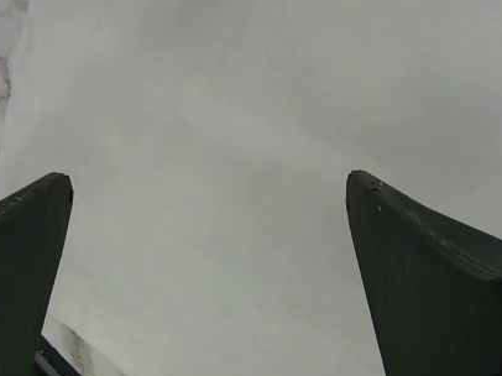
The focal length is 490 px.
fingertips to the fabric at <301, 4> under 10 cm? (Y/N)
N
